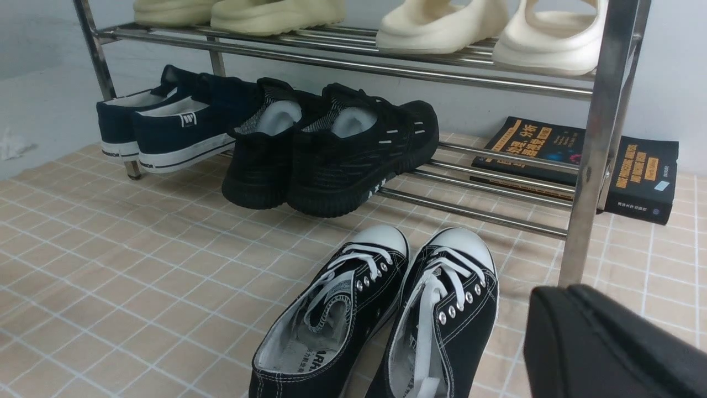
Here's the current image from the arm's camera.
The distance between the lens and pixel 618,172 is 72.6 centimetres.
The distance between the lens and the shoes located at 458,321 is 42.1 centimetres.
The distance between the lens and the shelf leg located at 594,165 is 43.1 centimetres.
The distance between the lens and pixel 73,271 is 59.9 centimetres.
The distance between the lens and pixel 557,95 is 45.4 centimetres.
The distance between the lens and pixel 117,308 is 53.9 centimetres.
